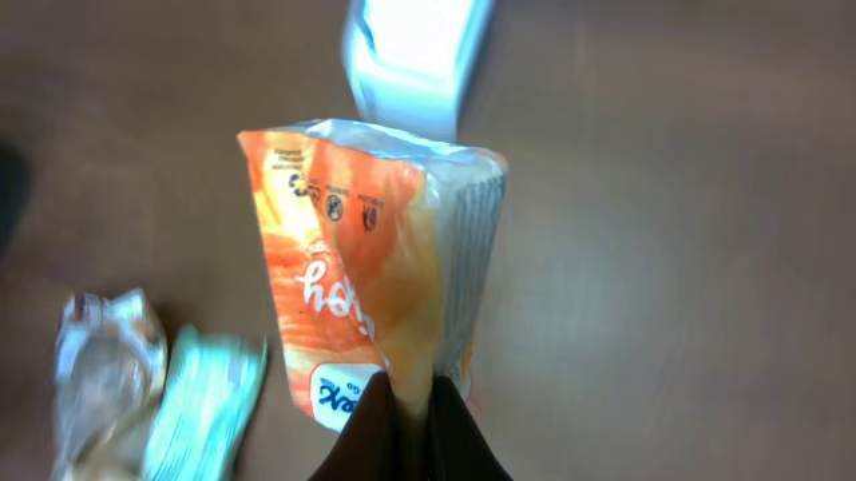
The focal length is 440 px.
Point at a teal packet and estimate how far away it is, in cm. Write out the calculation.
Pixel: (216, 376)
Edge pixels: (163, 400), (246, 422)
Size in pixels = √((246 − 163)² + (422 − 400)²) = 86 px
Physical size ≈ 6.6 cm
Distance = focal length × physical size / size in pixels = 440 × 6.6 / 86 = 33.8 cm
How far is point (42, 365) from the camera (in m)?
0.369
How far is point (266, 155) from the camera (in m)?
0.098
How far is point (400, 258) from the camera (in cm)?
8.2
